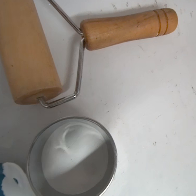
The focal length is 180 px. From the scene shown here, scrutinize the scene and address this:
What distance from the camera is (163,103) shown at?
20.5 centimetres

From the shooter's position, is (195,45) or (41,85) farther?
(195,45)

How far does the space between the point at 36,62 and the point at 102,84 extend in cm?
6.8

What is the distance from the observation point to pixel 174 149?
194 millimetres

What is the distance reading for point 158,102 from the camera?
0.205 m

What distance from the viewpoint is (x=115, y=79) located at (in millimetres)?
207

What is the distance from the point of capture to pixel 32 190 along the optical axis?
0.145m

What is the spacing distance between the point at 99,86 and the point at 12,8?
96 mm

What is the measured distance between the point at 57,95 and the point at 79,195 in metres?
0.091

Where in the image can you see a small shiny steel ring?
[34,165]

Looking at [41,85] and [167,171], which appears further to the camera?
[167,171]

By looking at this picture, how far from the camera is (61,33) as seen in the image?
21.4 cm

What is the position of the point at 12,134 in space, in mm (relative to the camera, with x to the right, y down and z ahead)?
(-76, 33, 191)

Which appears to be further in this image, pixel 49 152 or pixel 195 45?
pixel 195 45

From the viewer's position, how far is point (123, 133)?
195 millimetres

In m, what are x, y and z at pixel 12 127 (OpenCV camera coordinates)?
(-0.076, 0.027, 0.192)

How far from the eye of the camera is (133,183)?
7.26 inches

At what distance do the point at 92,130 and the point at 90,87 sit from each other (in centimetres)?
4.4

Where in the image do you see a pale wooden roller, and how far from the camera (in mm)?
(21, 41), 170 mm
